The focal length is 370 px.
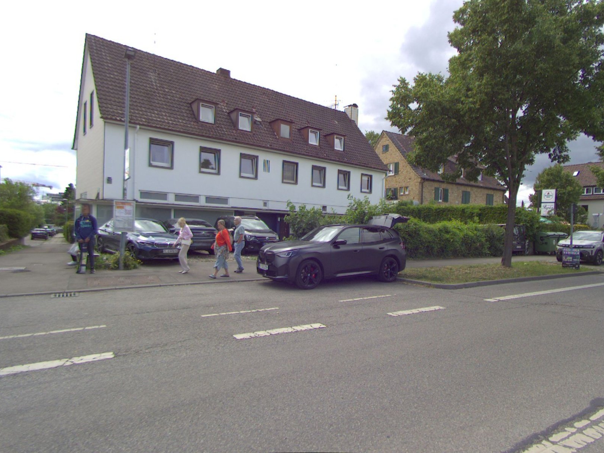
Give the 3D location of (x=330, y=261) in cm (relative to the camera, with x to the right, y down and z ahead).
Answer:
(74, 89, 981)

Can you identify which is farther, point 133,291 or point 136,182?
point 136,182

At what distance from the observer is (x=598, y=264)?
1630 cm

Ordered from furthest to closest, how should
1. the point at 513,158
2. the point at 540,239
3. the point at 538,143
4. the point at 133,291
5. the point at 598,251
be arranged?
the point at 540,239 > the point at 598,251 > the point at 538,143 > the point at 513,158 > the point at 133,291

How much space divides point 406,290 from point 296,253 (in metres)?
2.87

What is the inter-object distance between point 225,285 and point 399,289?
4.33m

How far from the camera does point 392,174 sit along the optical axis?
40979 millimetres

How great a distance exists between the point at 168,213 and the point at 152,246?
8341 millimetres

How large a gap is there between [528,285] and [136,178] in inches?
700

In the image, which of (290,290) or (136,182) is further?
(136,182)

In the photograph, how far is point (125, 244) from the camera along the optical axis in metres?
12.2

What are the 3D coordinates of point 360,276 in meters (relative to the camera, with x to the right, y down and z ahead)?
(1.82, 1.48, 11.44)

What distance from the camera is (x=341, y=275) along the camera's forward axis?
11.5m

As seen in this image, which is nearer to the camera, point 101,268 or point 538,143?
point 101,268

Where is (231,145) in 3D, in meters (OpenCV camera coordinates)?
(-4.18, -4.66, 22.46)

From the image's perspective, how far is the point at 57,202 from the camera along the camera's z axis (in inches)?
2620

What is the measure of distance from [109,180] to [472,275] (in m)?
16.8

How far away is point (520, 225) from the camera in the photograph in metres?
23.1

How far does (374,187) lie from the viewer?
30.3 m

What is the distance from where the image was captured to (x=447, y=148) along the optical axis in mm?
15726

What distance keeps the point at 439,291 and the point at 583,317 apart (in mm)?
3072

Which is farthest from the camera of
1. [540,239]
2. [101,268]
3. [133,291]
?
[540,239]

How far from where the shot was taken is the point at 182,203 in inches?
773
